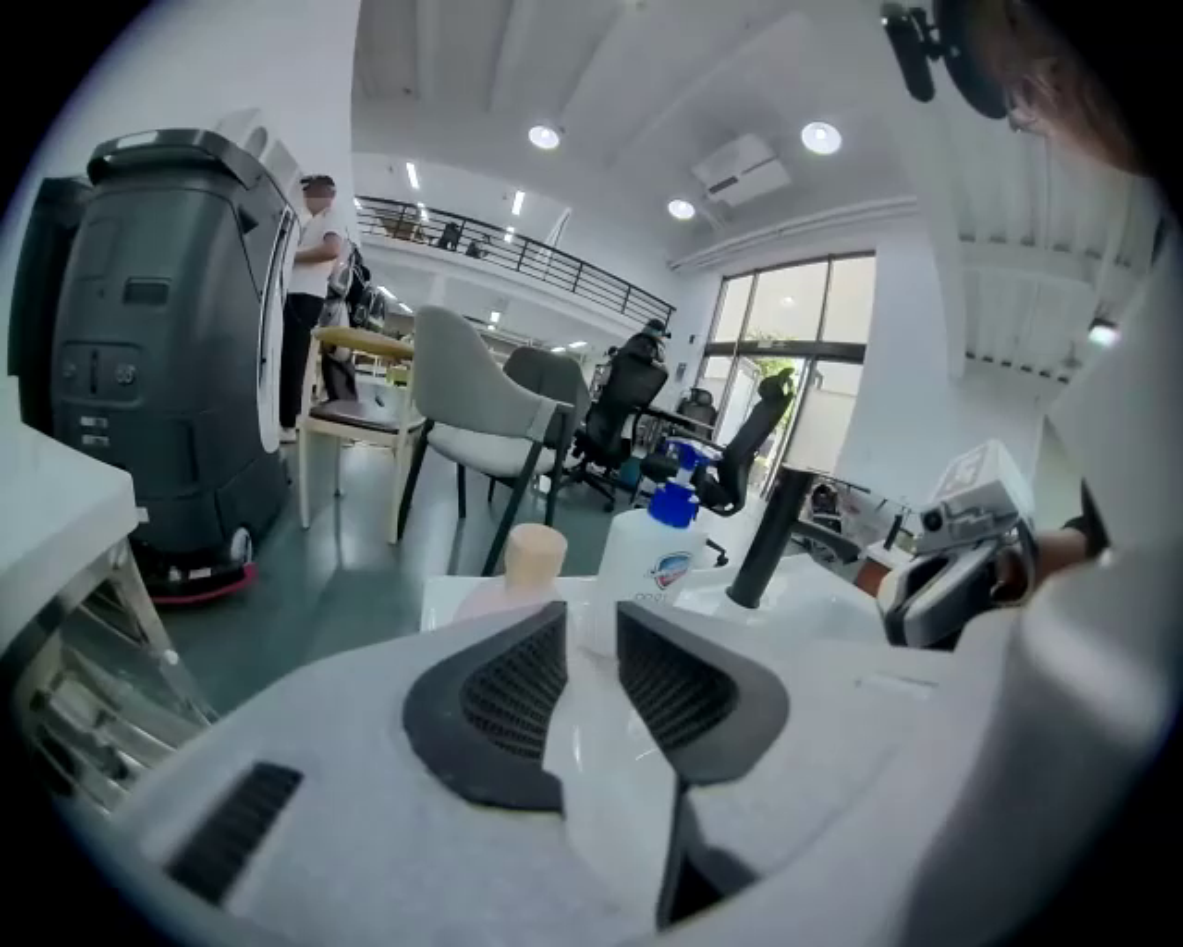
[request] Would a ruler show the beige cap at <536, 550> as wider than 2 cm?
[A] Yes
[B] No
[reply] [A]
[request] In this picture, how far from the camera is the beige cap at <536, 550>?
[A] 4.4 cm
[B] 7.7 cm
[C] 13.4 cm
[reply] [C]
